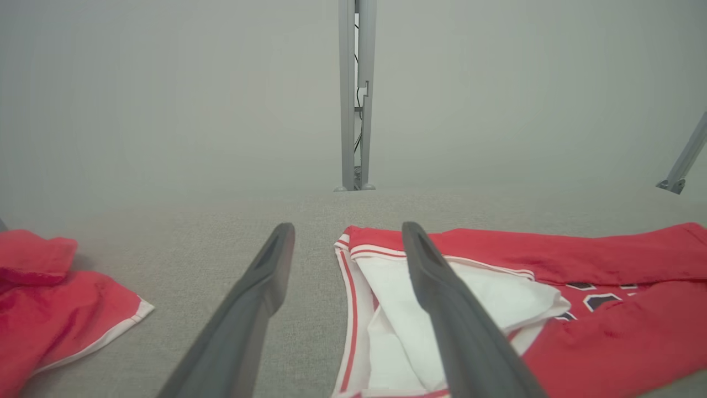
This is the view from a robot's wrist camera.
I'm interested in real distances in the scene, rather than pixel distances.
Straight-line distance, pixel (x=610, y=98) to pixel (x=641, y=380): 79.8 centimetres.
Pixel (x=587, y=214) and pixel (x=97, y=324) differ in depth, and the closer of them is pixel (x=97, y=324).
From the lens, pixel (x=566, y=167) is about 76.4 centimetres away.
